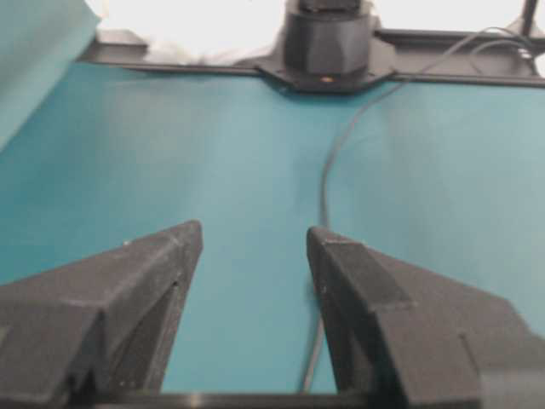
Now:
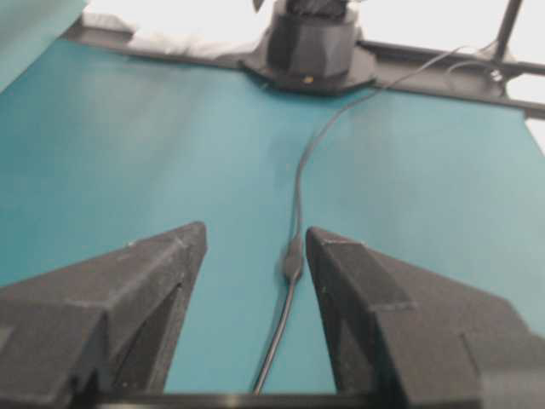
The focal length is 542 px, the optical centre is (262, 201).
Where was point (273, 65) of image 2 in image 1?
[290, 67]
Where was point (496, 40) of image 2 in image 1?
[520, 17]
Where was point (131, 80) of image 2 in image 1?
[149, 97]
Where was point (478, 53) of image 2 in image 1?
[503, 31]
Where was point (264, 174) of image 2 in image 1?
[289, 185]
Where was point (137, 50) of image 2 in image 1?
[153, 65]
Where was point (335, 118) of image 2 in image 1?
[358, 117]
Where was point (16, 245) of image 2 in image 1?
hidden
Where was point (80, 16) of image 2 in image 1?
[95, 34]
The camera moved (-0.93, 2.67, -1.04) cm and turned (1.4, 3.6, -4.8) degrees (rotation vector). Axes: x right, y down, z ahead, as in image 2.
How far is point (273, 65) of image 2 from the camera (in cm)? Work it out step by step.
In image 1: (290, 67)
Lens distortion: small
Without the rotation = (290, 67) rotated by (-1.4, -3.6, 4.8) degrees = (266, 83)
Parallax in y = 83 − 65 = 18 px
Pixels from centre = 83 − 201 = -118 px
Depth = (focal length × move down − pixels from centre × move ahead) ÷ parallax = (542 × 2.67 − (-118) × (-1.04)) ÷ 18 = (1447.14 − 122.72) ÷ 18 = 1324.42 ÷ 18 = 73.6 cm
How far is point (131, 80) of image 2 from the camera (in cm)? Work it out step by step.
In image 1: (149, 97)
Lens distortion: small
Without the rotation = (149, 97) rotated by (-1.4, -3.6, 4.8) degrees = (122, 99)
Parallax in y = 99 − 80 = 19 px
Pixels from centre = 99 − 201 = -102 px
Depth = (focal length × move down − pixels from centre × move ahead) ÷ parallax = (542 × 2.67 − (-102) × (-1.04)) ÷ 19 = (1447.14 − 106.08) ÷ 19 = 1341.06 ÷ 19 = 70.6 cm
